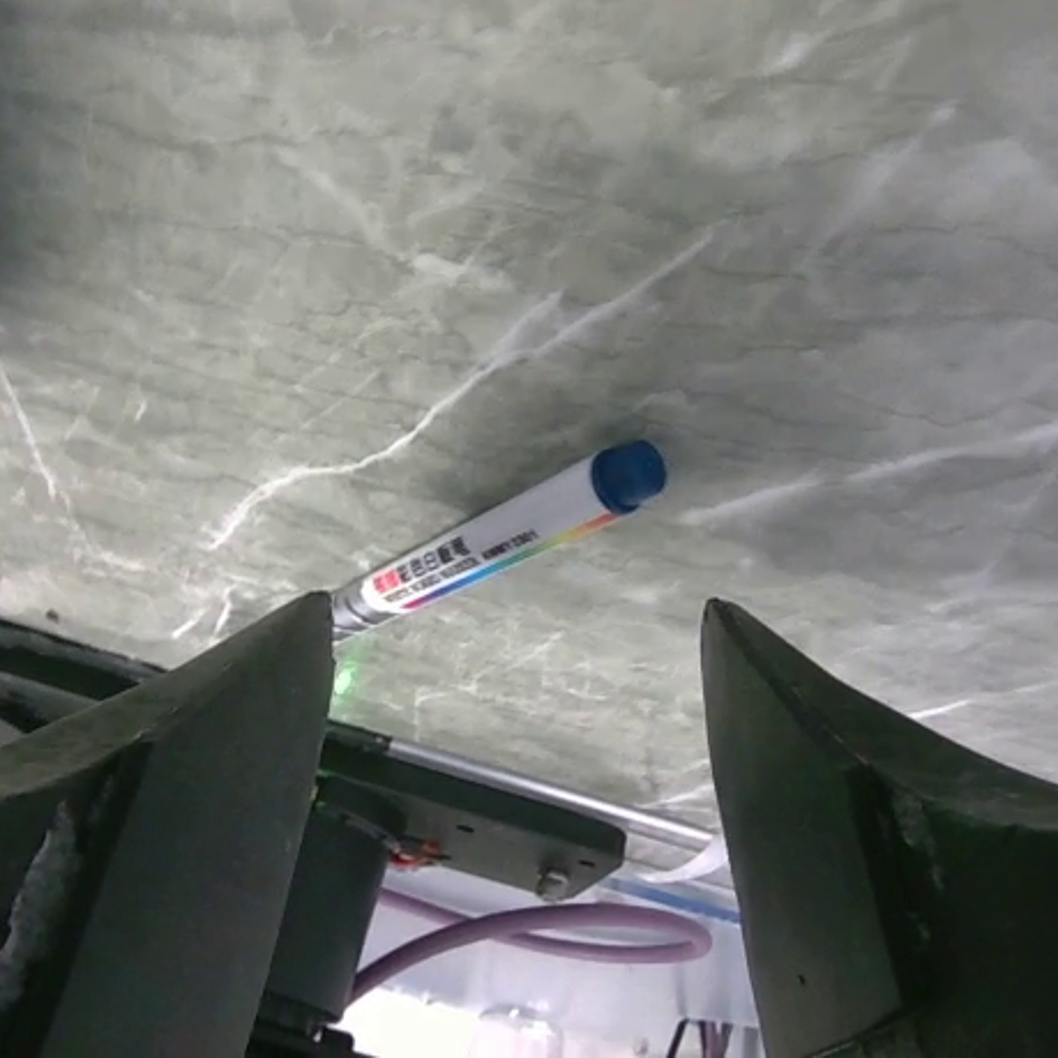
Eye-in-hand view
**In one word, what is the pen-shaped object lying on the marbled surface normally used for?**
Writing

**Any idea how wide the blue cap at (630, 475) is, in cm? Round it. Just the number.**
1

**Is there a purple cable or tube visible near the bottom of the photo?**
Yes, a purple cable or tube loops near the bottom of the photo.

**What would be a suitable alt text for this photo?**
A view between two dark gripper fingers of a marker lying on a gray marbled surface with white veins.

